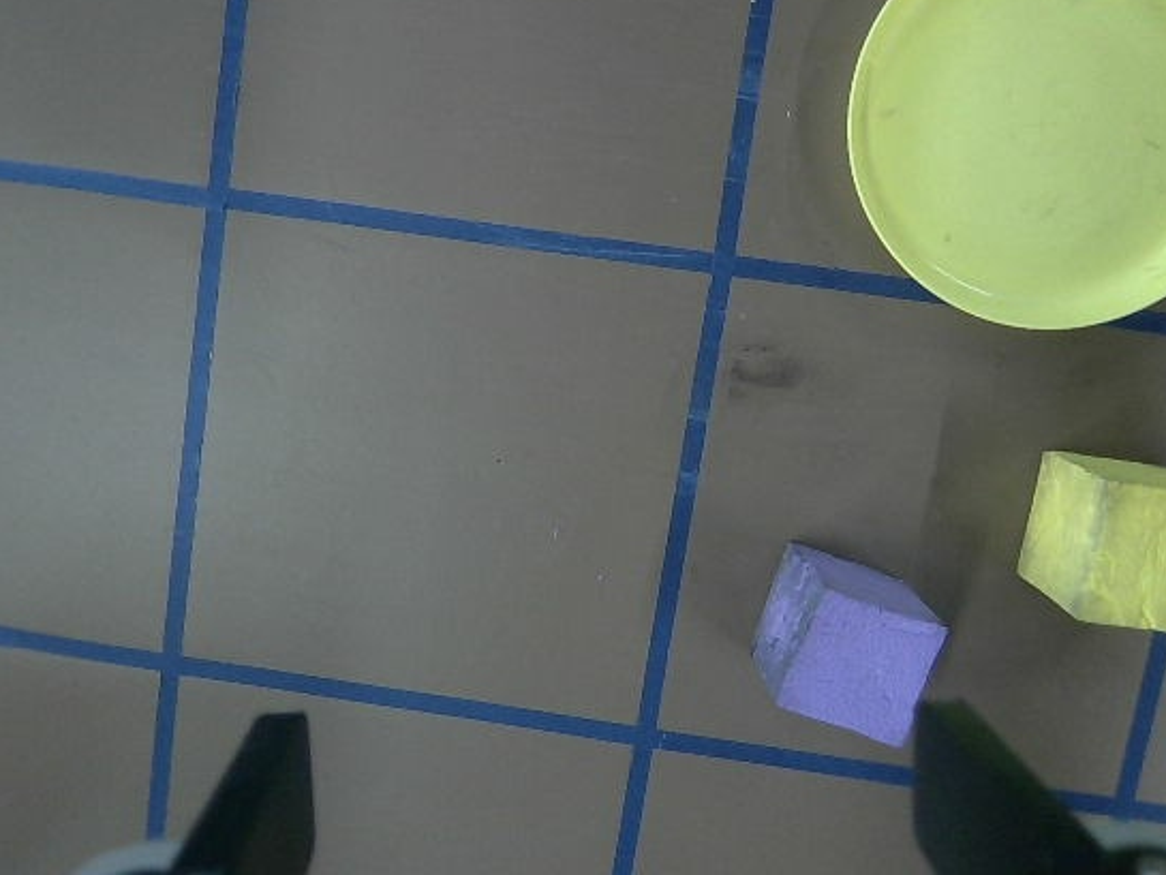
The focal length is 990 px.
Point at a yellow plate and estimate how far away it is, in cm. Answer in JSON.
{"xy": [1038, 108], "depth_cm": 44.6}
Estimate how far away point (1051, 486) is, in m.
0.45
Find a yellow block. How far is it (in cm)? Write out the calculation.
Location: (1122, 544)
Edges: (1109, 624), (1133, 463)
Size in pixels = √((1133 − 1109)² + (624 − 463)²) = 163 px
Actual size ≈ 7.2 cm
Depth = focal length × actual size ÷ size in pixels = 990 × 7.2 ÷ 163 = 43.7 cm
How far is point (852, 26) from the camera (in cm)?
44.9
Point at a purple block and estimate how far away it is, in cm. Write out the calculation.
Location: (850, 645)
Edges: (762, 616), (929, 675)
Size in pixels = √((929 − 762)² + (675 − 616)²) = 177 px
Actual size ≈ 8.1 cm
Depth = focal length × actual size ÷ size in pixels = 990 × 8.1 ÷ 177 = 45.3 cm
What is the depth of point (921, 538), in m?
0.48
